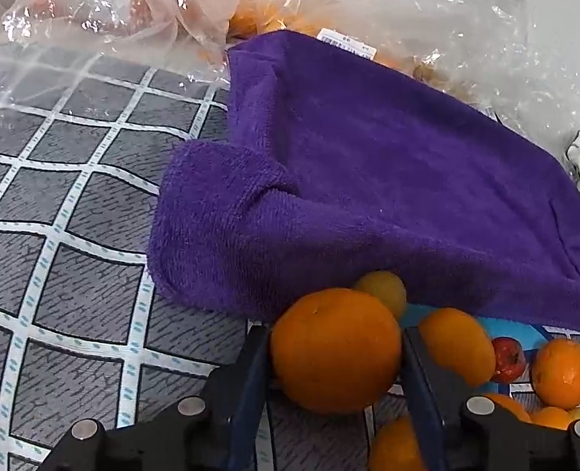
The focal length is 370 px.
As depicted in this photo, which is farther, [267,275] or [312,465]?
[267,275]

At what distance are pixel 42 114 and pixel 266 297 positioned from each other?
0.525 ft

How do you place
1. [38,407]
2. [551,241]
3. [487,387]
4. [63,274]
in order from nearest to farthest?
1. [38,407]
2. [63,274]
3. [487,387]
4. [551,241]

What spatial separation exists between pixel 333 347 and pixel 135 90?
18.7 cm

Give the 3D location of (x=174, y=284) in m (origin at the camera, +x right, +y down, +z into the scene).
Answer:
(-0.041, 0.017, 0.124)

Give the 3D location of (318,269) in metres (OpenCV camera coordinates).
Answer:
(0.010, 0.012, 0.135)

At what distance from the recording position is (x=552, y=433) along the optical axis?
5.9 centimetres

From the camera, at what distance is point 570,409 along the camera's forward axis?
0.14 meters

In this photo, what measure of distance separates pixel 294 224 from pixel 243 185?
0.02 m

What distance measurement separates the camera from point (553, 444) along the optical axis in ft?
0.18

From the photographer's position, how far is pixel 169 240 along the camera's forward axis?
0.12 m

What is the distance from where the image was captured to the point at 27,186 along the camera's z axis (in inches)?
5.30

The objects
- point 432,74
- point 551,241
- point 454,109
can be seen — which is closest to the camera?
point 551,241

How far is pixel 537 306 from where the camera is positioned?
0.570ft

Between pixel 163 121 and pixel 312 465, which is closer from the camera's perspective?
pixel 312 465

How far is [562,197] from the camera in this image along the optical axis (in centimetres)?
30.8

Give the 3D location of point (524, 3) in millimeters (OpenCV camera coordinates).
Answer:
(283, -300, 327)

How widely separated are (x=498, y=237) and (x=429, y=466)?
0.21 meters

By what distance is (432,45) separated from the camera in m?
0.35

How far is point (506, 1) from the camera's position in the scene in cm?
32.7

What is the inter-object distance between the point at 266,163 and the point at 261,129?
33 millimetres

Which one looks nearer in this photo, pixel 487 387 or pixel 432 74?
pixel 487 387

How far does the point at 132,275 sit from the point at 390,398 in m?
0.11
